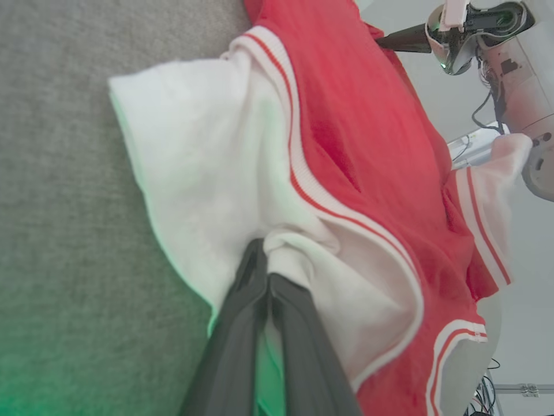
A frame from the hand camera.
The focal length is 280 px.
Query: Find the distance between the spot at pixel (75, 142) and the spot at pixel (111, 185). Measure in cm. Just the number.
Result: 1.2
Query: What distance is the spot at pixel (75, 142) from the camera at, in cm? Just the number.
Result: 6.2
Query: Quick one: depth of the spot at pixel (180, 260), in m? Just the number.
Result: 0.074
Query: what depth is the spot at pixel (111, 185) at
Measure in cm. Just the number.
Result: 6.6
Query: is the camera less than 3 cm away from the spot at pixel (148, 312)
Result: no
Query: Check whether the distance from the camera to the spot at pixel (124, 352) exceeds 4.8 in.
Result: no
